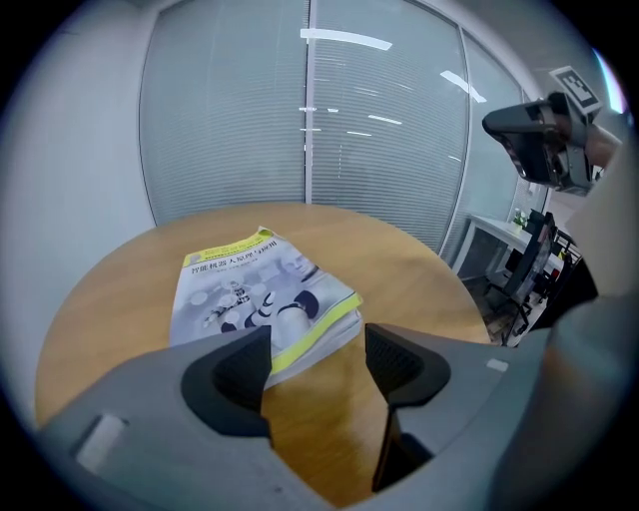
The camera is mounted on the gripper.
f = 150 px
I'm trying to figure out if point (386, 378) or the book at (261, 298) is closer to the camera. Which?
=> Point (386, 378)
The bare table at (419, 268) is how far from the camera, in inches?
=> 9.9in
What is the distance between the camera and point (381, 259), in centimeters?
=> 27.6cm
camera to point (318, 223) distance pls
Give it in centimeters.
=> 44.5cm
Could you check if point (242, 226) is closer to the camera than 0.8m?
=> Yes
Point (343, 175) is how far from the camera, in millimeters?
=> 762mm
